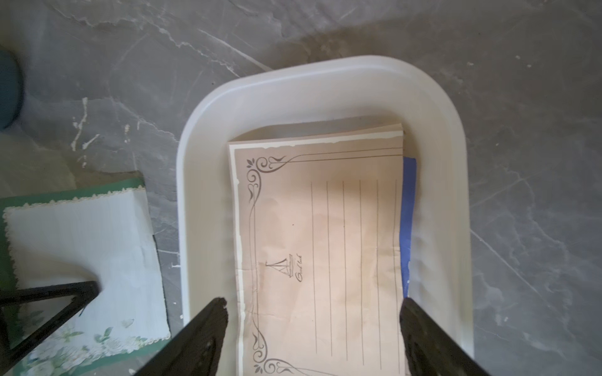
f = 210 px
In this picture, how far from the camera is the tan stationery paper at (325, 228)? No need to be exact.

0.17 m

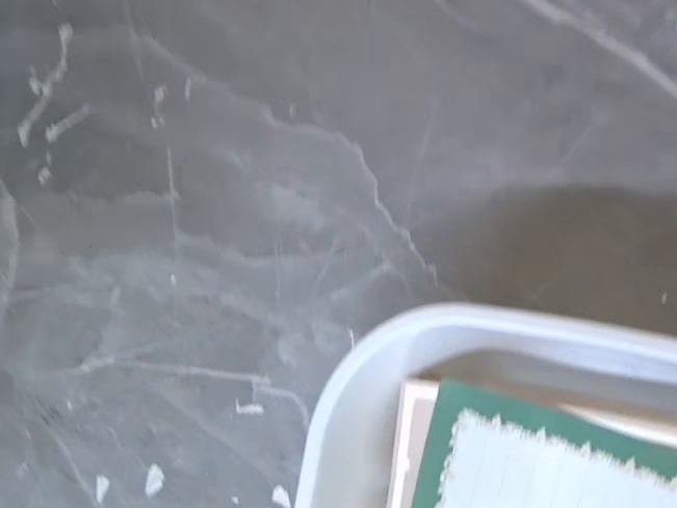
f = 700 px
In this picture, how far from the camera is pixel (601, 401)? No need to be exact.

0.23 m

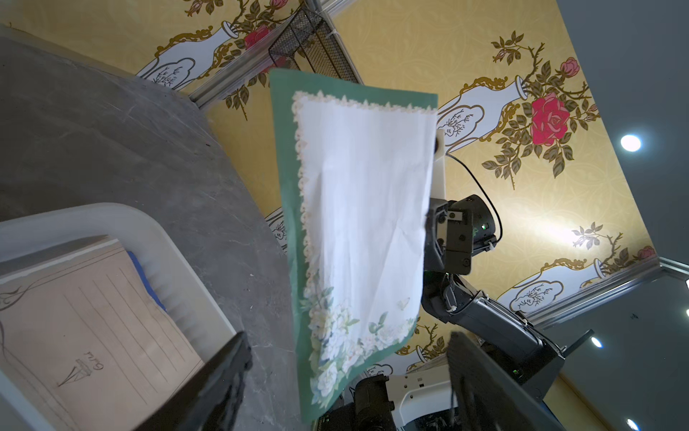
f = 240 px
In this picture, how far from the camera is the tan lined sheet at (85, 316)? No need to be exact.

0.23 m

